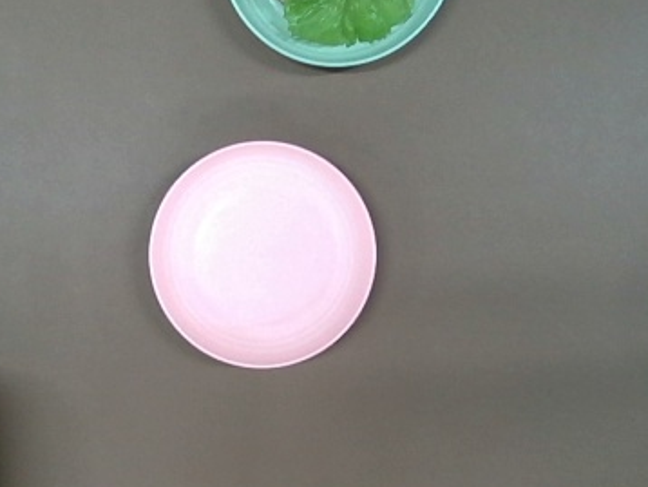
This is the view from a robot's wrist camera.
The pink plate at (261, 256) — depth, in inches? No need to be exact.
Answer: 25
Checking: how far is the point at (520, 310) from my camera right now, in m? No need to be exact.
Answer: 0.66
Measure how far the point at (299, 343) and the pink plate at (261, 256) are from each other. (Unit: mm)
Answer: 86
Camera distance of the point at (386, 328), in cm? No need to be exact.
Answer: 65
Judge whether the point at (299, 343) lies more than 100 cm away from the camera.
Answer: No.
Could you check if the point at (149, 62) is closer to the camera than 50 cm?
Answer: No.
